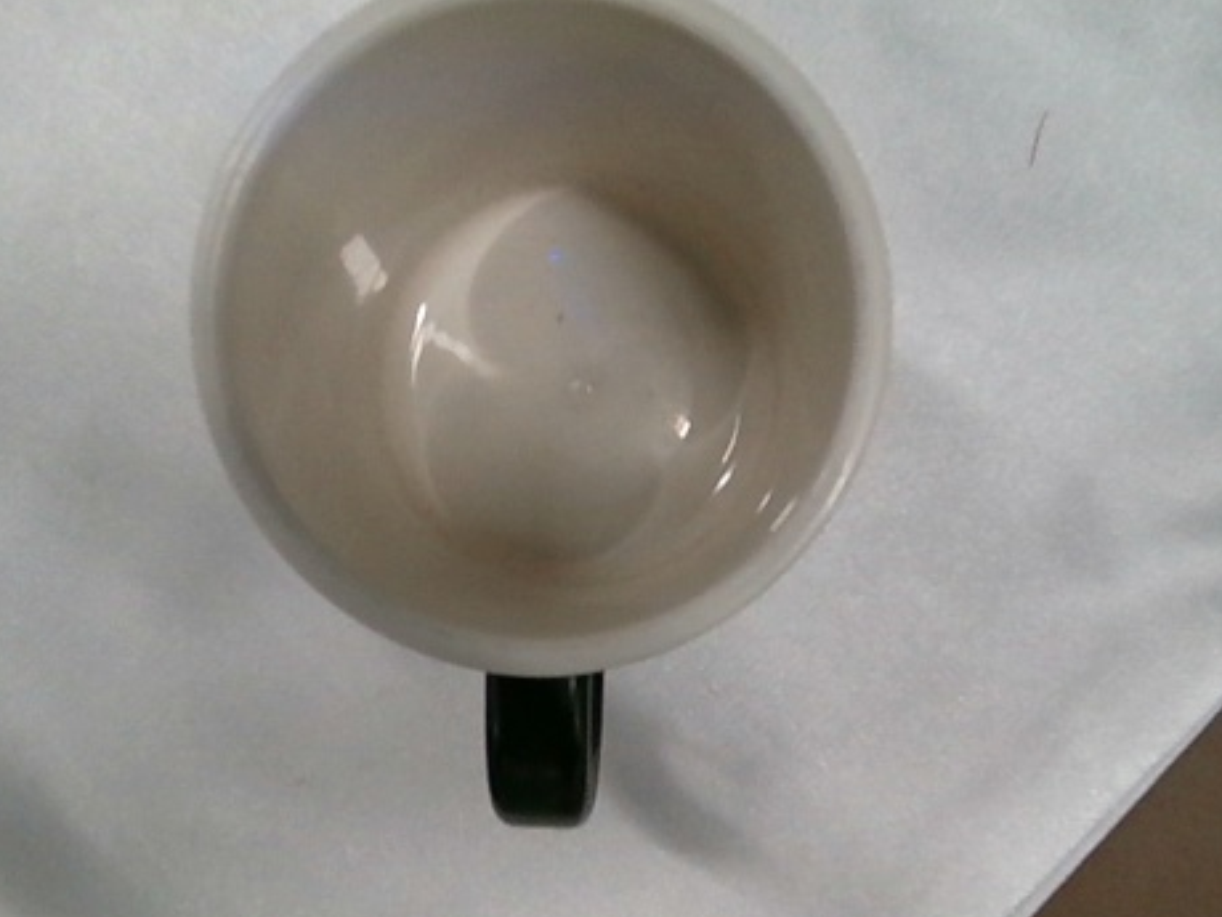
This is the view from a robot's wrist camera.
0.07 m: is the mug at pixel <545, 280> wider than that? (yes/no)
yes

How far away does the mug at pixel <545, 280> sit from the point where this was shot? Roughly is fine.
0.22 m from the camera.

